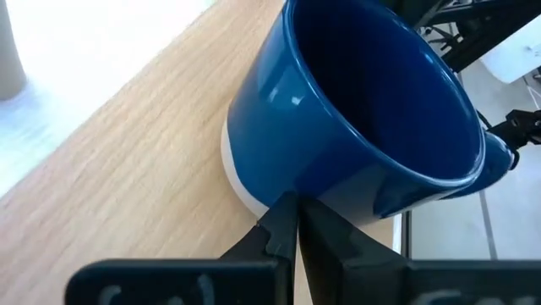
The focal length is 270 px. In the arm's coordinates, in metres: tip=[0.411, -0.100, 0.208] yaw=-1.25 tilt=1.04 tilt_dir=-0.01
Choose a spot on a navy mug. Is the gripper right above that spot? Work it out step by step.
Navy mug: pixel (348, 157)
Spot straight below the gripper: (298, 203)
Error right in the image ≈ -0.003 m
Error up in the image ≈ 0.002 m
Image right, in the arm's axes = (cos(yaw), sin(yaw)) = (cos(-1.25), sin(-1.25)) = (0.315, -0.949)
Image up, in the arm's axes = (-sin(yaw), cos(yaw)) = (0.949, 0.315)
Move = error right · image right + error up · image up = -0.003 · (0.315, -0.949) + 0.002 · (0.949, 0.315) = (0.001, 0.003) m
Goal = tip + move = (0.411, -0.100) + (0.001, 0.003) = (0.412, -0.097) m
Distance to move = √(0.001² + 0.003²) = 0.003 m
Lined up (within 0.02 m)? 0.003 < 0.02, so yes
